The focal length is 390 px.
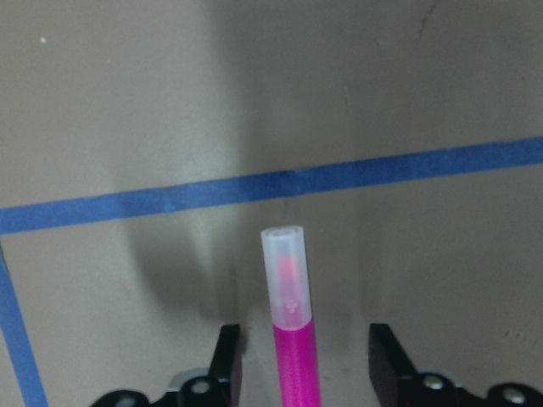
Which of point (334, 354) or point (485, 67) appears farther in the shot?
point (334, 354)

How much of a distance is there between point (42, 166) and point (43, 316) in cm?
6.1

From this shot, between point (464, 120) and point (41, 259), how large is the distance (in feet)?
0.554

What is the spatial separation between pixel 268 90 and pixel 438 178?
2.80 inches

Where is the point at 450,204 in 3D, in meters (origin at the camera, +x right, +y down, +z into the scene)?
(0.068, 0.000, 0.150)

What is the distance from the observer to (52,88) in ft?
0.459

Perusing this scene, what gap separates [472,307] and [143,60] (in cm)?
15.8

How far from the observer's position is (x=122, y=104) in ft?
0.464

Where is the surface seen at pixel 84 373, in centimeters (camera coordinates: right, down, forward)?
(-7.9, 7.1, 16.4)

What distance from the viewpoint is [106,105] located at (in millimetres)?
141

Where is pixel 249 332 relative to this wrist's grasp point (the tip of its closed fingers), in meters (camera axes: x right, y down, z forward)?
(-0.023, -0.005, 0.001)

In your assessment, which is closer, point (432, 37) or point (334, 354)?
point (432, 37)

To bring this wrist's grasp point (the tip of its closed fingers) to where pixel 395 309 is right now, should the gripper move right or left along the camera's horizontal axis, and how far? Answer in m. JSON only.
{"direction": "right", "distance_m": 0.037}

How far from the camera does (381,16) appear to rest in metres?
0.136

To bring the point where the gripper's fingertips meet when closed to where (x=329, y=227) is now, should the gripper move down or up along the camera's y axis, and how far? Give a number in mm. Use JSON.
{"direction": "up", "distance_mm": 49}

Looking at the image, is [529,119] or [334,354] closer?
[529,119]

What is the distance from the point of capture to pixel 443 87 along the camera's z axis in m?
0.141

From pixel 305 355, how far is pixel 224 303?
0.038 m

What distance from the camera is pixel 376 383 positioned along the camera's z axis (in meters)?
0.145

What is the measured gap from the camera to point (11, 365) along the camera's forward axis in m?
0.163

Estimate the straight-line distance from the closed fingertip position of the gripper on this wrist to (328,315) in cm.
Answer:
1.6

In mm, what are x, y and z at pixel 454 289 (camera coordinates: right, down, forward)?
(72, 34, 158)

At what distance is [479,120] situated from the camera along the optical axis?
0.470 ft

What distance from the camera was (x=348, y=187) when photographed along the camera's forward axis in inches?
5.84
